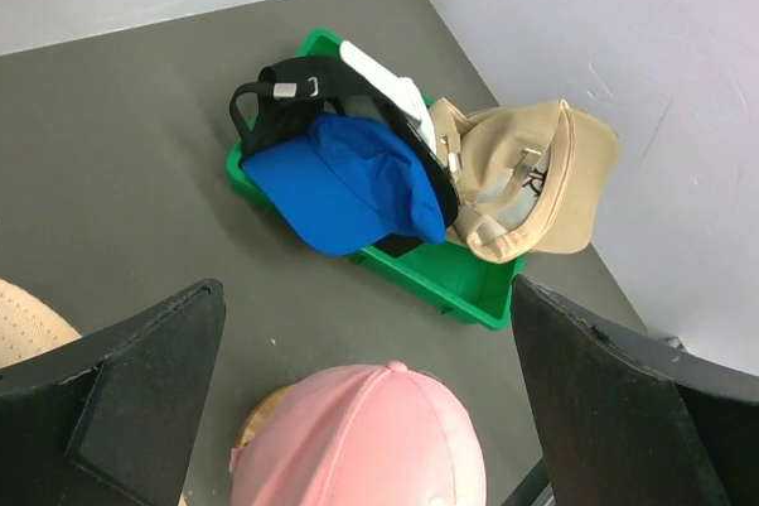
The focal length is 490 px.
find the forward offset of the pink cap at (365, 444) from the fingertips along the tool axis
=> 10 mm.
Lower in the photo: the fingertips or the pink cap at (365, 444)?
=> The pink cap at (365, 444).
